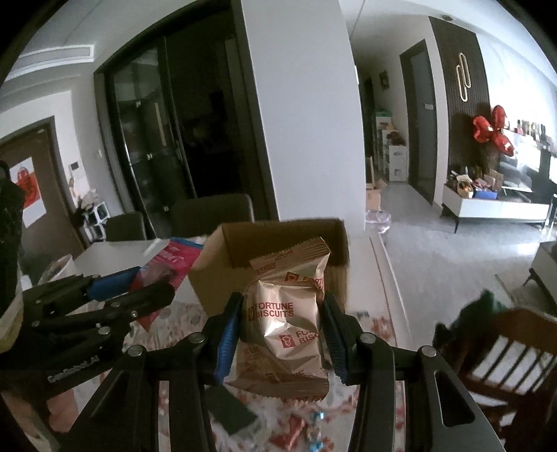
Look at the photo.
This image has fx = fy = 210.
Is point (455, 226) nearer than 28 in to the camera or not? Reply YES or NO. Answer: NO
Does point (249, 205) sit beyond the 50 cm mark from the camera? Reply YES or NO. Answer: YES
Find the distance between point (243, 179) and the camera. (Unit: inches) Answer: 62.1
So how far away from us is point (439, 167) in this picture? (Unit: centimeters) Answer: 182.7
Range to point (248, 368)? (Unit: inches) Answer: 3.6
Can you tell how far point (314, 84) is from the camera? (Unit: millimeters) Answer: 982
